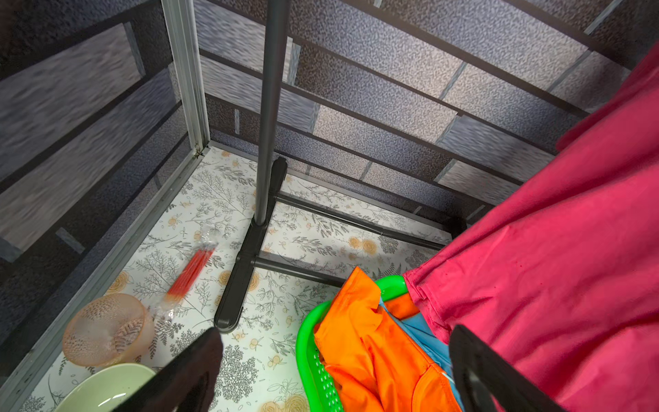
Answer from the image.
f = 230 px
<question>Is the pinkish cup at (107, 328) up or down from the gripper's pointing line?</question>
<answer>down</answer>
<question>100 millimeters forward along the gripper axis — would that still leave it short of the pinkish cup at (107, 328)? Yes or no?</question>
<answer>yes</answer>
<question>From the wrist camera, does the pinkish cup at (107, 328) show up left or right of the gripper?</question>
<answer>left</answer>
